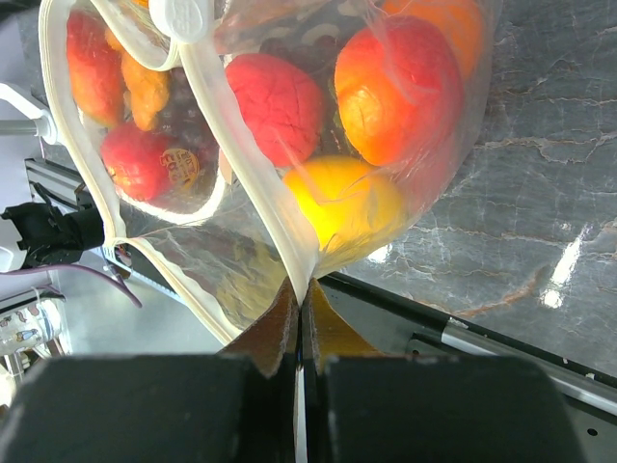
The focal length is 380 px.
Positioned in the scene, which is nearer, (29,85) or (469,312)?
(469,312)

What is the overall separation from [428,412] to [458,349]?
1.133 feet

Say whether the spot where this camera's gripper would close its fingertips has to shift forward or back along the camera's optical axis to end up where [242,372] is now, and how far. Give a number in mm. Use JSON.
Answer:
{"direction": "back", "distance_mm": 114}

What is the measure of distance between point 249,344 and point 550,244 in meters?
0.274

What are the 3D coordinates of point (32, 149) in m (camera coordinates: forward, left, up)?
(0.763, 0.562, 0.171)

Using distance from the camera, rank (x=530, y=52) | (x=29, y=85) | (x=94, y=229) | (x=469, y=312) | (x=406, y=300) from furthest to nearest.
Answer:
(x=29, y=85) > (x=94, y=229) > (x=406, y=300) > (x=469, y=312) > (x=530, y=52)

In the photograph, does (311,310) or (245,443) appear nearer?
(245,443)

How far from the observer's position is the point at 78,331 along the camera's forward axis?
0.848m

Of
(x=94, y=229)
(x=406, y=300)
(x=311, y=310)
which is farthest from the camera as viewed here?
(x=94, y=229)

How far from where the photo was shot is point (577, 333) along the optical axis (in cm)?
28.1

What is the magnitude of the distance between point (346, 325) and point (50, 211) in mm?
567

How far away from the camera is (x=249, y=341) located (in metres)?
0.083

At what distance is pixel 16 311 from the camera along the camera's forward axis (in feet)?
2.720

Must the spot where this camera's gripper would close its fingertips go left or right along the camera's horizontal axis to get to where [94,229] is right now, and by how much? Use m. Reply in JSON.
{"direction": "left", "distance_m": 0.321}

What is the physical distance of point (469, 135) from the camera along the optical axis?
0.277 metres

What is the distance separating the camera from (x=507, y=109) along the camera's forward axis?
268 millimetres

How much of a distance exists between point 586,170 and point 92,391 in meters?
0.307

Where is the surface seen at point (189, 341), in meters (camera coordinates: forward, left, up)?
(0.590, 0.184, -0.172)

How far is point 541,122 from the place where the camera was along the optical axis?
0.259 m

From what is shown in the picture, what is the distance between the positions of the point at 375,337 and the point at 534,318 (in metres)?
0.147

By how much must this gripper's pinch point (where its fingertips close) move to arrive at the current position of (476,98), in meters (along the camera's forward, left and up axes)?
(0.119, -0.124, 0.117)

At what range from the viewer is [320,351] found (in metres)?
0.077

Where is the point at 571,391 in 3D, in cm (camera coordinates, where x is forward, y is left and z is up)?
(29.0, -20.5, -12.3)

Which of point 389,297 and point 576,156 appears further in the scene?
point 389,297

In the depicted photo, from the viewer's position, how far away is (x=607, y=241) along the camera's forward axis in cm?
25.5

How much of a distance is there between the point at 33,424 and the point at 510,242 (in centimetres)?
31.7

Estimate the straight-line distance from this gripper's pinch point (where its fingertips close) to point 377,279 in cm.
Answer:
23.1
